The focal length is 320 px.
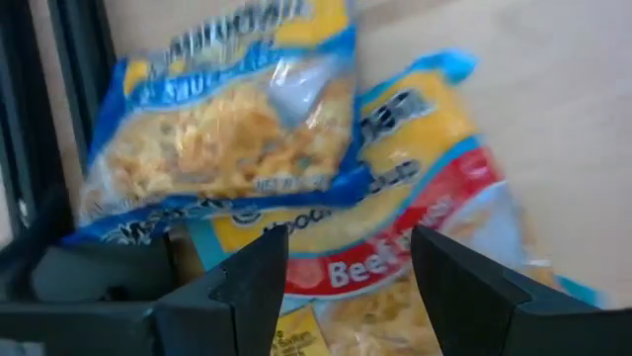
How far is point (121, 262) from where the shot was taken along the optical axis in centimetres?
16.2

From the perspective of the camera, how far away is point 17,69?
179mm

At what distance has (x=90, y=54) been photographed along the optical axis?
0.568ft

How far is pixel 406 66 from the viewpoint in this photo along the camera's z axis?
15.3cm

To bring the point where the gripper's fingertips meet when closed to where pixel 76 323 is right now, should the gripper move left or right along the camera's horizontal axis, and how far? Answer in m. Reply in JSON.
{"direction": "left", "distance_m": 0.037}

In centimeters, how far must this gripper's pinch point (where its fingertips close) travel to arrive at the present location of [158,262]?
10.5

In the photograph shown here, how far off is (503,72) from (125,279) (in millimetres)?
207

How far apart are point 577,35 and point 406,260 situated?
12.2cm

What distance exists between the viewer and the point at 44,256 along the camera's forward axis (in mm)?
169

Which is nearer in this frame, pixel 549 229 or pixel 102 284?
pixel 549 229

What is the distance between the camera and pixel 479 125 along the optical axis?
145 millimetres

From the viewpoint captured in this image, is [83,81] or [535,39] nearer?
[535,39]

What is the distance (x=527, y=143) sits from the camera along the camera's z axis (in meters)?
0.140

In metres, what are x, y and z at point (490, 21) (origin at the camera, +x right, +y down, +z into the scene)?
(0.078, -0.073, 0.144)

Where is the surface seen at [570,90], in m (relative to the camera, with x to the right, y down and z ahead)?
(0.109, -0.039, 0.137)

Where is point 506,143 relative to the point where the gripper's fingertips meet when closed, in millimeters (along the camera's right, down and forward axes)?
(73, -36, 32)

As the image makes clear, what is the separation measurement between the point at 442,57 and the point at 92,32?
0.188 m

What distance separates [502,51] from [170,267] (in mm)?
187

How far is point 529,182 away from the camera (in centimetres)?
13.9

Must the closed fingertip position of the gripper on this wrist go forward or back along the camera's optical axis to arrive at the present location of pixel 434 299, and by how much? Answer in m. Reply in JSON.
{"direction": "back", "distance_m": 0.022}

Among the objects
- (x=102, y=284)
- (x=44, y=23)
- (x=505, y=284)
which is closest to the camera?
(x=505, y=284)

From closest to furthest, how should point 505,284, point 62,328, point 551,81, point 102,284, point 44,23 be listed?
point 62,328 < point 505,284 < point 551,81 < point 102,284 < point 44,23

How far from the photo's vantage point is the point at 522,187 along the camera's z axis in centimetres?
14.0

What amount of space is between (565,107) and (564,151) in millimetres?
19

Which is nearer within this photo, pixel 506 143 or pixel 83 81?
pixel 506 143

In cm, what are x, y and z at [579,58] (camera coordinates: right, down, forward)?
(11.2, -5.3, 13.6)

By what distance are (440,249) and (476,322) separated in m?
0.020
